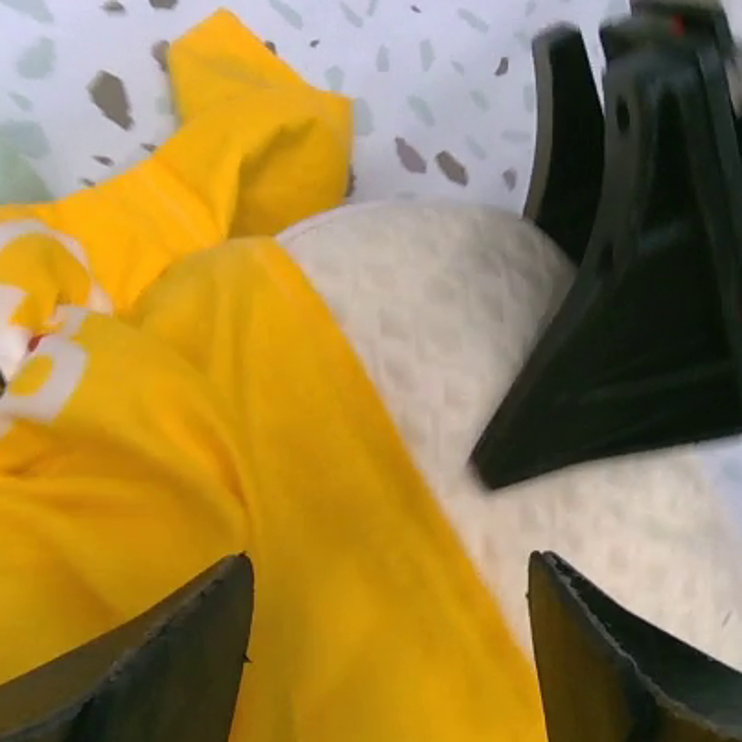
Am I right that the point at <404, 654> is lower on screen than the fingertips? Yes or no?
Yes
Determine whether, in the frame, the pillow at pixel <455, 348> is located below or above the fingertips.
Above
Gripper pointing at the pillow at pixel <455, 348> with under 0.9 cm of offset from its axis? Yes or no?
No
